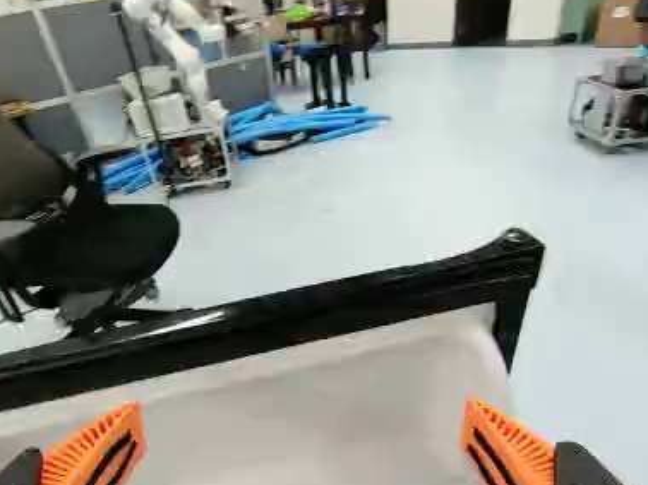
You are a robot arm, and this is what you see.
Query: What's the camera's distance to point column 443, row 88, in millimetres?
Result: 4838 mm
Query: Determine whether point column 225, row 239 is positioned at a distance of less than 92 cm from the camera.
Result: no
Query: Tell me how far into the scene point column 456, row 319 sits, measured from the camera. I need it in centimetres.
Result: 26.6 cm
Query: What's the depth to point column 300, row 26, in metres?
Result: 5.820 m
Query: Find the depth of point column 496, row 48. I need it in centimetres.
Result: 704.4 cm
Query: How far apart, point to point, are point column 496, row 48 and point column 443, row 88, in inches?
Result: 113.7 in
